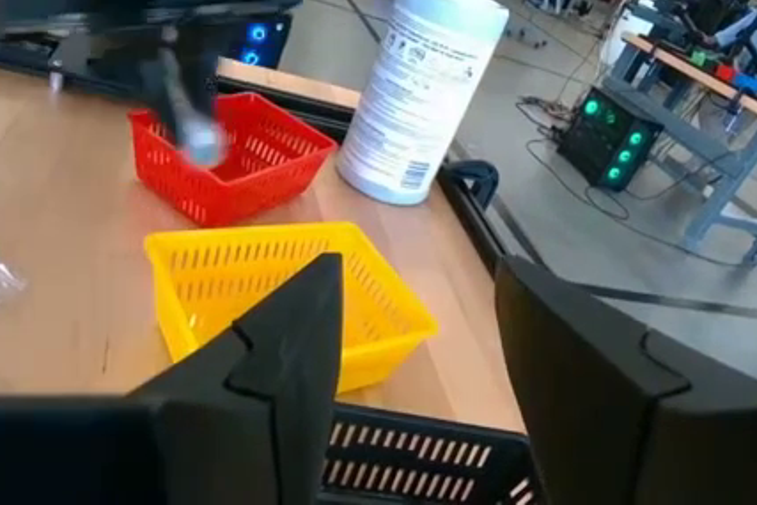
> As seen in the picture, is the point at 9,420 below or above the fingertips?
In the picture, the point at 9,420 is below the fingertips.
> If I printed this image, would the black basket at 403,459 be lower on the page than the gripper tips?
Yes.
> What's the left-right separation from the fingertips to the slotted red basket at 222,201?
Best guess: 12.4 cm left.
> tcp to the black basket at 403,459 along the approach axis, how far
About 13.4 cm.
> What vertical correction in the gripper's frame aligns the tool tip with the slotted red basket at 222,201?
You'd move 10.9 cm down.
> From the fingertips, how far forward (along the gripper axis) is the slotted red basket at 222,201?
About 30.6 cm.
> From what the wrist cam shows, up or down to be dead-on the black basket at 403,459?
I'd say down.
